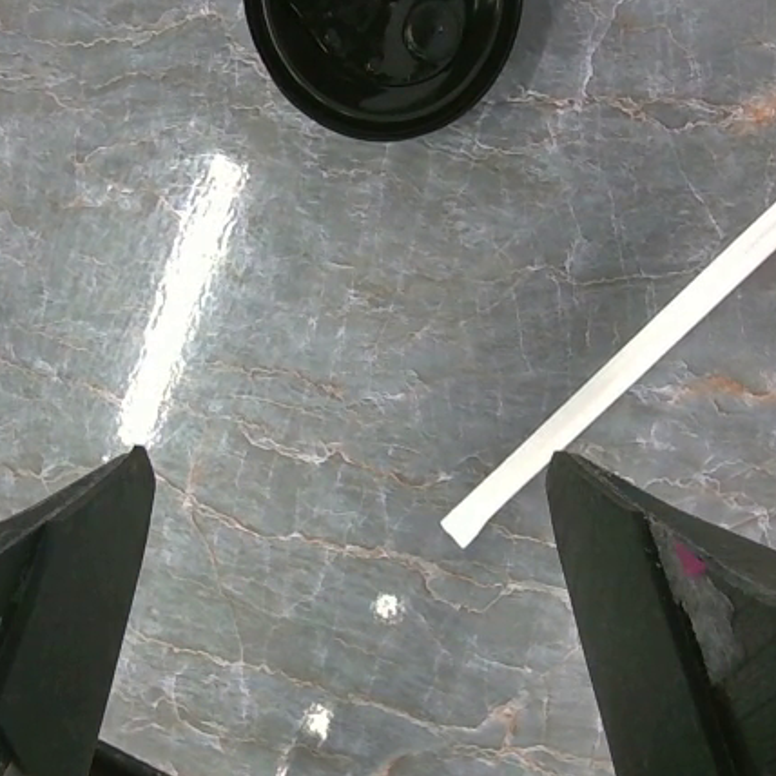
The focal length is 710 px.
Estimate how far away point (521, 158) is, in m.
0.262
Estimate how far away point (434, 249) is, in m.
0.274
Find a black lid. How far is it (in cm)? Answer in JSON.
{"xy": [383, 33], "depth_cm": 24.5}
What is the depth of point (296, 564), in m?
0.309
